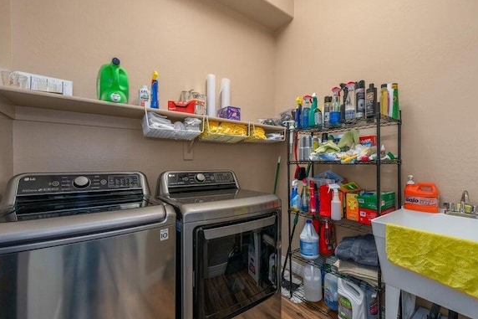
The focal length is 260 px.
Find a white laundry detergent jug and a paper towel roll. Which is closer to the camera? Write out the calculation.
White laundry detergent jug: at (352, 305), depth: about 142.0 cm
Paper towel roll: at (211, 95), depth: about 178.8 cm
Compare the depths: 142.0 < 178.8
Closer: white laundry detergent jug
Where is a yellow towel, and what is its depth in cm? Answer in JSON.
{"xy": [450, 260], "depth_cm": 100.5}
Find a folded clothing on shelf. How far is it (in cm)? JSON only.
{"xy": [358, 271], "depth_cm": 142.1}
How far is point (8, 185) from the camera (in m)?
1.11
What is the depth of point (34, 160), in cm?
129.9
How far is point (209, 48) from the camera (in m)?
1.89
